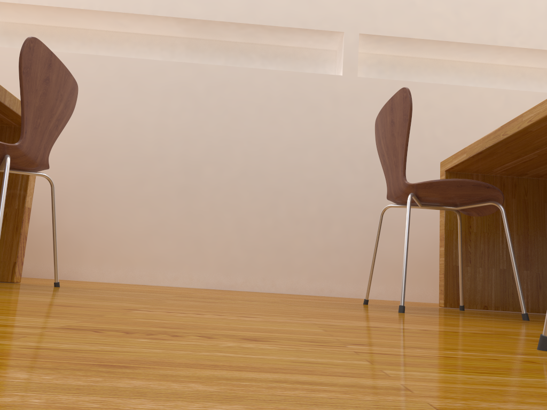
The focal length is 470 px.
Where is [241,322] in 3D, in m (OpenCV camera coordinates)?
(-0.05, 0.19, 0.75)

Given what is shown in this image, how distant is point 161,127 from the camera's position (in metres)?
2.52

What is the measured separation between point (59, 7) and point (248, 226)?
1.59 metres

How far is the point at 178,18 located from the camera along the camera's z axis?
8.66ft

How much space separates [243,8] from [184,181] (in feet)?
3.40

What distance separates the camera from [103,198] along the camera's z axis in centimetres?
245

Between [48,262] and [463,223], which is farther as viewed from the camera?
[48,262]

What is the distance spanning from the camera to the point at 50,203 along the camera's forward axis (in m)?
2.43

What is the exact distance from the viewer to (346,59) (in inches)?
104

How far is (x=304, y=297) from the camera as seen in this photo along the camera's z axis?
2.06 meters

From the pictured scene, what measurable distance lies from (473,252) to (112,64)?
2035mm

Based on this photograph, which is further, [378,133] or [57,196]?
[57,196]

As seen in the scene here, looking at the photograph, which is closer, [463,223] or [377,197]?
[463,223]

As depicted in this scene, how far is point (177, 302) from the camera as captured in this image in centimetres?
115

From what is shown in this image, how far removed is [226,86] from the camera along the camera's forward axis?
8.46 ft

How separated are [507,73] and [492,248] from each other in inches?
59.2

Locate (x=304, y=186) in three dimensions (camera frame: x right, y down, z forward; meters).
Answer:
(0.16, -0.10, 2.52)

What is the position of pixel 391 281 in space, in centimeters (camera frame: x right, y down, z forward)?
(62, 40, 247)

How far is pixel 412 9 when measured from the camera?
8.89 feet

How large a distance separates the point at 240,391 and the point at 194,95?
2.41 meters

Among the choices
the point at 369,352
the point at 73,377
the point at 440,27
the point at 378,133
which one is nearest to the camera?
the point at 73,377

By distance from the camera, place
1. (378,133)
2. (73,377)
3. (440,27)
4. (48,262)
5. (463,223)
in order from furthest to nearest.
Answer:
1. (440,27)
2. (48,262)
3. (463,223)
4. (378,133)
5. (73,377)

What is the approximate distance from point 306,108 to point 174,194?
0.85 m
